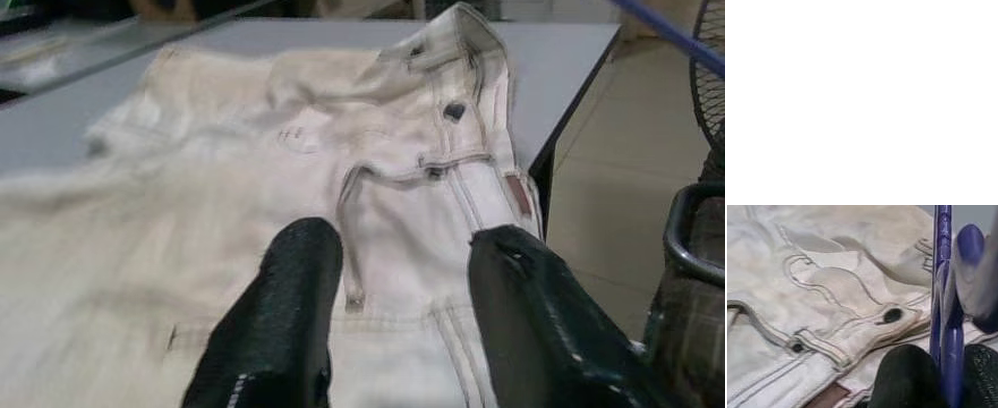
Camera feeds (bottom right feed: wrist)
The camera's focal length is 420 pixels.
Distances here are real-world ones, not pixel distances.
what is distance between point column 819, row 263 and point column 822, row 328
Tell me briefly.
It's about 12.8 centimetres.
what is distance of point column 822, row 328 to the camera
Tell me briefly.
About 33.2 centimetres.
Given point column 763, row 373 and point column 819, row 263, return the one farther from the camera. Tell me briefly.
Point column 819, row 263, I'd say.
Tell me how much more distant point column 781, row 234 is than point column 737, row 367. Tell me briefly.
Around 18.8 centimetres, I think.
